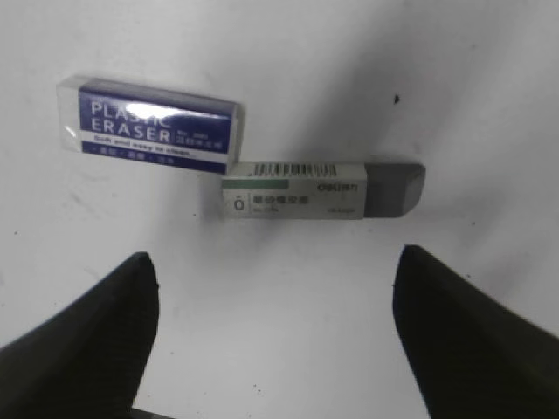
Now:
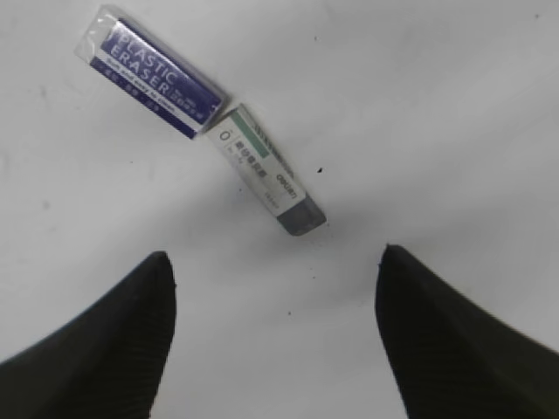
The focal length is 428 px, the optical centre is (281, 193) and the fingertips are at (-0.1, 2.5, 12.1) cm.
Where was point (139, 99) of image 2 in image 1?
[149, 161]
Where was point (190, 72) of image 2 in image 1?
[181, 103]
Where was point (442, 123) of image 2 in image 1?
out of view
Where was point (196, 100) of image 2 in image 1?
[205, 131]
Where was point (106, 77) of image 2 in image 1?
[104, 155]
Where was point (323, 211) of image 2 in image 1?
[414, 161]
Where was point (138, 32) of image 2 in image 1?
[106, 92]
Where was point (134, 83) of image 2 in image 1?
[134, 147]
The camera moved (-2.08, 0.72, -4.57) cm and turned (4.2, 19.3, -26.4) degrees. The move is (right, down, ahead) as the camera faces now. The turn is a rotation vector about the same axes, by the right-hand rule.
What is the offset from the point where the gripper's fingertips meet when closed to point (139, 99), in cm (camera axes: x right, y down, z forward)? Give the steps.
Match in image 1: (149, 161)
Lens distortion: small
Without the rotation = (149, 161) rotated by (-4.2, -19.3, 26.4) degrees = (1, 88)
Disparity in x = 1 - 139 = -138 px
Pixels from centre = 1 - 281 = -280 px
Depth = (focal length · move right - pixels from centre · move ahead) / disparity = (428 · (-2.08) - (-280) · (-4.57)) / (-138) = (-890.24 - 1279.6) / (-138) = -2169.84 / (-138) = 15.7 cm
Right of the camera = (x - centre x) · depth / focal length = (139 - 281) · 15.7 / 428 = -5.2 cm
Down from the camera = (y - centre y) · depth / focal length = (99 - 193) · 15.7 / 428 = -3.4 cm
Offset = (right, down, depth) - fingertips = (-5.2, -3.4, 15.7) - (-0.1, 2.5, 12.1) = (-5.1, -5.9, 3.6) cm
Between the fingers? no
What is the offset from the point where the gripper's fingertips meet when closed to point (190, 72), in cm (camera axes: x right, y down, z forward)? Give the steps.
Match in image 1: (181, 103)
Lens distortion: small
Without the rotation = (181, 103) rotated by (-4.2, -19.3, 26.4) degrees = (71, 51)
Disparity in x = 71 - 190 = -119 px
Pixels from centre = 71 - 281 = -210 px
Depth = (focal length · move right - pixels from centre · move ahead) / disparity = (428 · (-2.08) - (-210) · (-4.57)) / (-119) = (-890.24 - 959.7) / (-119) = -1849.94 / (-119) = 15.5 cm
Right of the camera = (x - centre x) · depth / focal length = (190 - 281) · 15.5 / 428 = -3.3 cm
Down from the camera = (y - centre y) · depth / focal length = (72 - 193) · 15.5 / 428 = -4.4 cm
Offset = (right, down, depth) - fingertips = (-3.3, -4.4, 15.5) - (-0.1, 2.5, 12.1) = (-3.2, -6.9, 3.4) cm
Between the fingers? no
